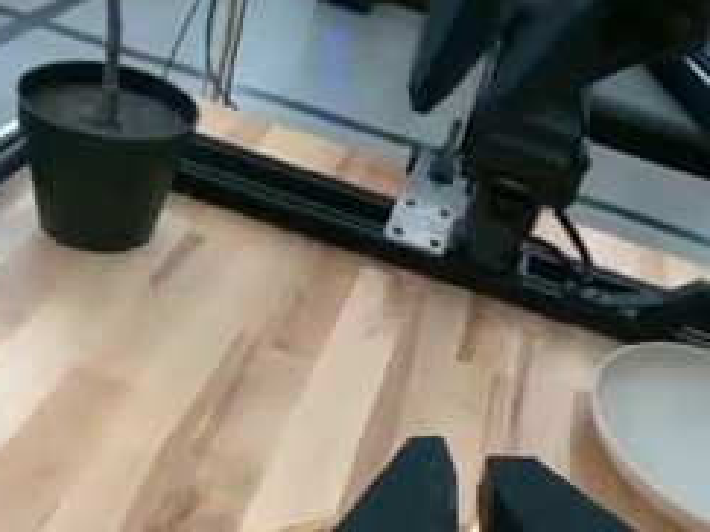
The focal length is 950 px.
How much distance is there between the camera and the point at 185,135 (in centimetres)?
65.5

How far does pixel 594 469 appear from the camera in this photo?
1.960ft

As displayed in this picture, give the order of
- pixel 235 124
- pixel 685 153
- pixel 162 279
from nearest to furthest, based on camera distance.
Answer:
pixel 162 279 → pixel 235 124 → pixel 685 153

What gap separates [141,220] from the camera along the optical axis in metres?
0.672

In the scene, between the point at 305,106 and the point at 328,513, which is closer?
the point at 328,513

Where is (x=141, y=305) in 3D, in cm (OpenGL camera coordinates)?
(-14.0, -2.7, -63.0)

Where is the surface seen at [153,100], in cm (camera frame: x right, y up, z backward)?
(-14.5, 11.9, -69.9)

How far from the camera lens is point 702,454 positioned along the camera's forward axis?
620 millimetres

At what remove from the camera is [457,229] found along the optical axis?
762mm

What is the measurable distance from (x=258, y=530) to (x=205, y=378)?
12.3cm

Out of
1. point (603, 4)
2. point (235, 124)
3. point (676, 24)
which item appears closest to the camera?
point (603, 4)

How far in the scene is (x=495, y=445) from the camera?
1.951ft

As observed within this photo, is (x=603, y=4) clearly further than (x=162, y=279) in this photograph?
No

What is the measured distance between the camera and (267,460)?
21.18 inches

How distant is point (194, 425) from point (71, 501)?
0.291ft

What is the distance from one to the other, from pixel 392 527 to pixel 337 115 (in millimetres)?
3050

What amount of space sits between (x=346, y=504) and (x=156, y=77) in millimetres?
354

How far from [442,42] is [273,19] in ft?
11.797

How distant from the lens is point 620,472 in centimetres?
59.9

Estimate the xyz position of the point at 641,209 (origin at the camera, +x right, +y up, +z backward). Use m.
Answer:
(0.832, 0.164, -2.734)

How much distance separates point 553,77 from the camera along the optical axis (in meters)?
0.246

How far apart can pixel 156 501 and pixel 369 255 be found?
0.313 metres
